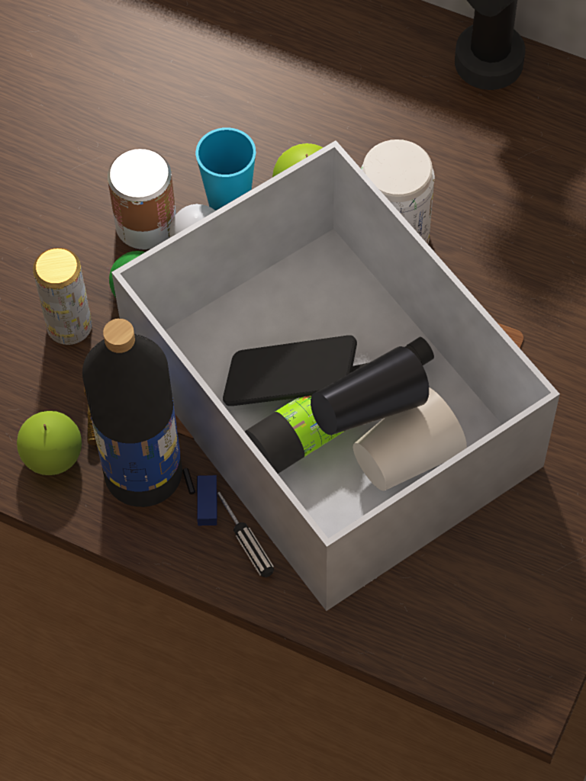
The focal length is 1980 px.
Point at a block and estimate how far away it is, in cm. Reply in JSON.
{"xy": [207, 500], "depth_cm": 217.8}
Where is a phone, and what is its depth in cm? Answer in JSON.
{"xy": [288, 370], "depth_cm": 222.4}
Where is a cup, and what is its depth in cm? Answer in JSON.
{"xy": [226, 165], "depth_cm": 236.0}
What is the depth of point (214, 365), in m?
2.278
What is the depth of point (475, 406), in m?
2.248
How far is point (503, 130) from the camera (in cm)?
243.6
